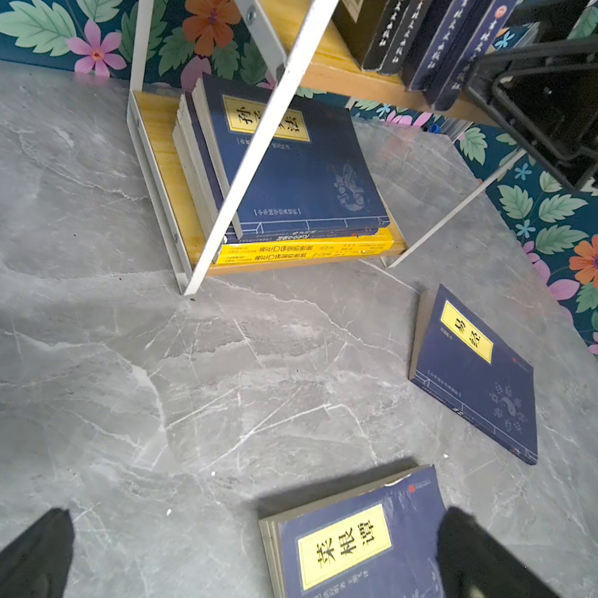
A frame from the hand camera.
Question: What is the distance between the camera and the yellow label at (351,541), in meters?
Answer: 0.293 m.

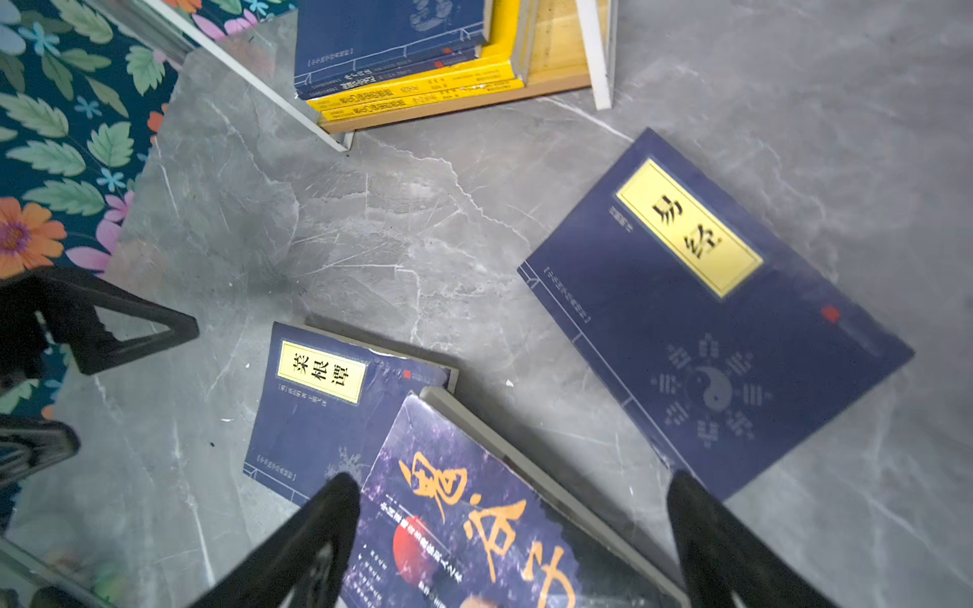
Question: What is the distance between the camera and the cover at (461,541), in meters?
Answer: 0.213 m.

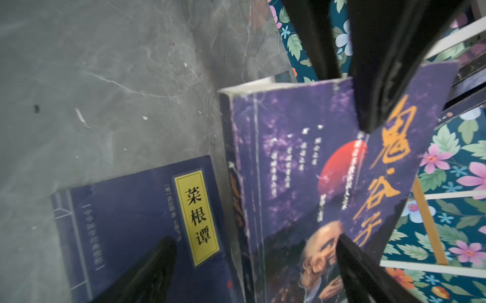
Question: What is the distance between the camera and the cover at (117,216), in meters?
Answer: 0.150 m.

